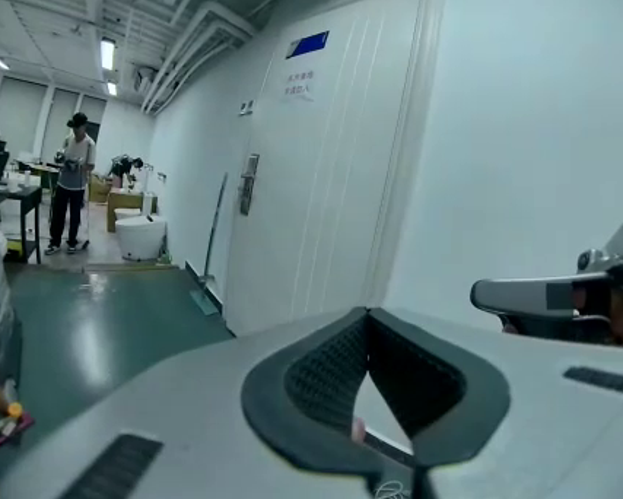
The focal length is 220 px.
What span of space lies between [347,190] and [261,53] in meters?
1.424

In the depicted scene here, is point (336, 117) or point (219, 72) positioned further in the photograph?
point (219, 72)

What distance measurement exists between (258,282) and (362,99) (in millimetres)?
1020

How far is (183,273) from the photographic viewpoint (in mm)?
2213

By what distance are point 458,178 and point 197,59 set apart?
3.097 m

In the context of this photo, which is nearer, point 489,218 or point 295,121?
point 489,218

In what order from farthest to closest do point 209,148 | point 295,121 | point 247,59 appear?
1. point 209,148
2. point 247,59
3. point 295,121

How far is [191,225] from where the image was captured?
6.704ft

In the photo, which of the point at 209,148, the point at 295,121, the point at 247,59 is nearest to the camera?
the point at 295,121

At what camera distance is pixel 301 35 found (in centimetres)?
92.6

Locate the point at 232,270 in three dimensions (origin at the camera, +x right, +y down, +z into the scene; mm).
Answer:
(-487, 136, 1406)

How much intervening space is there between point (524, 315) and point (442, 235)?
21.08 inches

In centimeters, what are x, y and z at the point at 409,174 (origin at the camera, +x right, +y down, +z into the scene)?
(31.0, -24.0, 62.9)

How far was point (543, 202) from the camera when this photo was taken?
36.9 cm

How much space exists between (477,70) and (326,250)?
86.6 centimetres

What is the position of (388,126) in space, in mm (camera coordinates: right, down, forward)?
(259, -433, 658)

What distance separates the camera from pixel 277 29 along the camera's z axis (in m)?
1.165

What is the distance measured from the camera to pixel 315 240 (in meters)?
0.925

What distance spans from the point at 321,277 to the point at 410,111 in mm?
727

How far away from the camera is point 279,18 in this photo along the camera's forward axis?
1.168m

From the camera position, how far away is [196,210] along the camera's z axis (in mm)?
1955

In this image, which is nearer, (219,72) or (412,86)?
(412,86)

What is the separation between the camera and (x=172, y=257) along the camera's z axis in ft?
8.515
